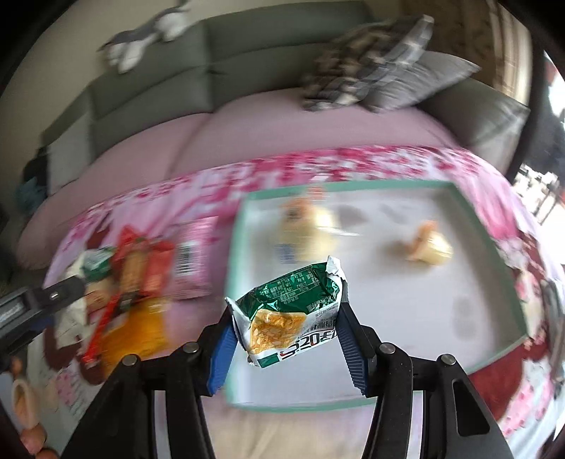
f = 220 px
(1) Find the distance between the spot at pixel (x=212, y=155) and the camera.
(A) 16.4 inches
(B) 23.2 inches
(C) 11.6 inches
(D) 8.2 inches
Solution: (A)
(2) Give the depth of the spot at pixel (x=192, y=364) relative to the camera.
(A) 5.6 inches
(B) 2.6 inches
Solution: (B)
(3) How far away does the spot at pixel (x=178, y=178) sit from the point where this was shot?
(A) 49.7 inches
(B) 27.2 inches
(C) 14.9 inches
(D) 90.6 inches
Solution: (C)
